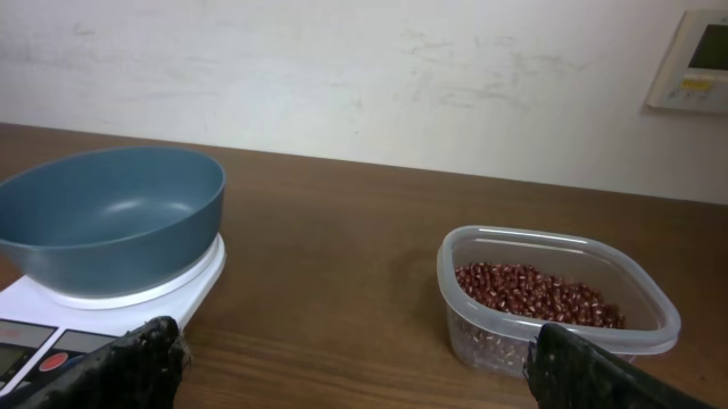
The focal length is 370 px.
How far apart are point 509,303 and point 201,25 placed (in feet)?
1.876

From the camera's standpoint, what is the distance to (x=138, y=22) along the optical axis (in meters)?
0.570

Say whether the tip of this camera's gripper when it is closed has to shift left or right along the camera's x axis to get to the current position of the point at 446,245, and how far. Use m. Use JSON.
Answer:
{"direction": "right", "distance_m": 0.070}

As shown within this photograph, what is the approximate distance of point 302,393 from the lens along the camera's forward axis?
0.262 meters

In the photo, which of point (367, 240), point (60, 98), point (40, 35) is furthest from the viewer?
point (60, 98)

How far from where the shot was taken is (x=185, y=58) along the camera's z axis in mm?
589

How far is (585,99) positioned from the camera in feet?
1.769

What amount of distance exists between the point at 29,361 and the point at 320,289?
0.217 metres

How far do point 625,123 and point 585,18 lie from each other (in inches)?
6.63

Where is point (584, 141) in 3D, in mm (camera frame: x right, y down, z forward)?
(346, -97, 568)

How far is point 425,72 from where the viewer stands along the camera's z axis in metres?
0.552

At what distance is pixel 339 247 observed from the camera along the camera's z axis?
1.375ft

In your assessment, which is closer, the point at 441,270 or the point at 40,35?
the point at 441,270

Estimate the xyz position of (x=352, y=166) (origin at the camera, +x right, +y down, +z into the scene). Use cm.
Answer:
(-1.4, -6.2, 61.7)

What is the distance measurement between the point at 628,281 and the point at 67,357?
1.380 feet

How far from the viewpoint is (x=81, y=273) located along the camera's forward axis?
9.52 inches

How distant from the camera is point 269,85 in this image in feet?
1.942

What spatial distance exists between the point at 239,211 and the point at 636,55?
577 mm

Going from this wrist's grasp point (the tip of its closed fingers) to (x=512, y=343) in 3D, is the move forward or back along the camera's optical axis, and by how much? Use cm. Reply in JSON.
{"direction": "forward", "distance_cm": 15.5}

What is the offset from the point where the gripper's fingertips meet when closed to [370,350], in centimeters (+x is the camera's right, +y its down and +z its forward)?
(0.8, 8.4, 20.3)

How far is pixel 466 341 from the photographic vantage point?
0.899 feet

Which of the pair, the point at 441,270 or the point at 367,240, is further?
the point at 367,240

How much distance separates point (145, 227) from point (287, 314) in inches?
6.48

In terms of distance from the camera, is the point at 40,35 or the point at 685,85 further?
the point at 40,35

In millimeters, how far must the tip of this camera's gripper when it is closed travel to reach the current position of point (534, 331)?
181

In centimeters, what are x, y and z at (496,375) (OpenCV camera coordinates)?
(10.5, 13.3, 28.4)

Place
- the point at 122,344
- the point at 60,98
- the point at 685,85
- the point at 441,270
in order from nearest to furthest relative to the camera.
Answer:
the point at 122,344 → the point at 441,270 → the point at 685,85 → the point at 60,98
